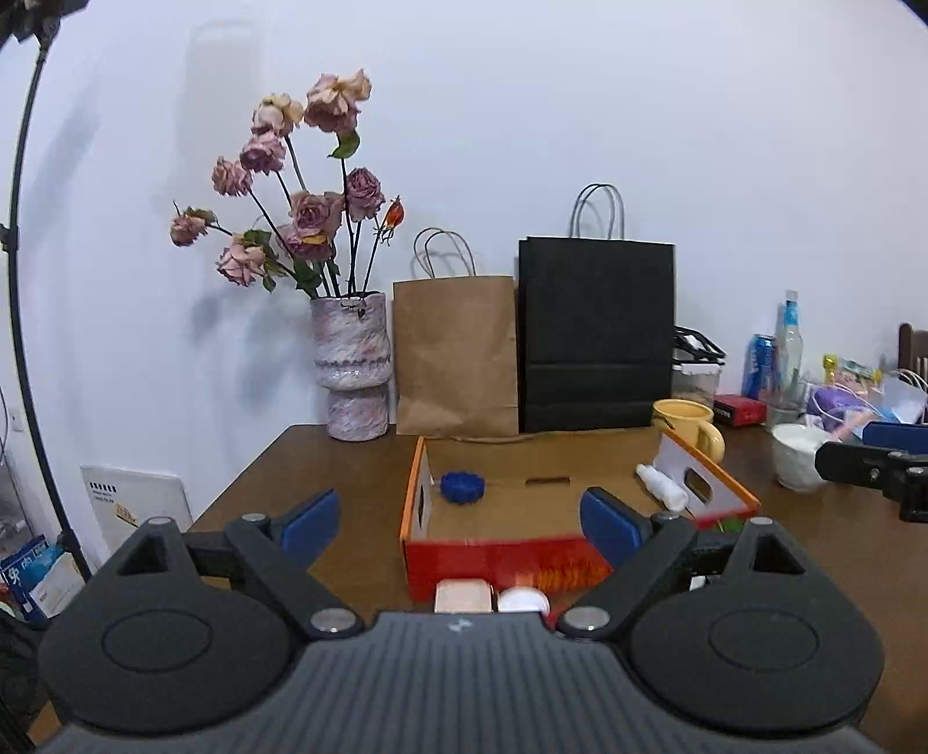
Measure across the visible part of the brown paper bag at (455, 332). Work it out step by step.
Physical size ≈ 20.8 cm
Edge pixels: (393, 334), (515, 331)
Apparent size = √((515 - 393)² + (334 - 331)²) = 122 px
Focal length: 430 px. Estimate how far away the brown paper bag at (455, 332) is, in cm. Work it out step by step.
Depth = focal length × physical size / apparent size = 430 × 20.8 / 122 = 73.3 cm
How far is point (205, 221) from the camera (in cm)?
57.4
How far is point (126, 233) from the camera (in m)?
0.714
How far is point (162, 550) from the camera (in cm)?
7.5
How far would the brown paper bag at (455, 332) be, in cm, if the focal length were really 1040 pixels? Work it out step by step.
Depth = focal length × physical size / apparent size = 1040 × 20.8 / 122 = 177.3 cm
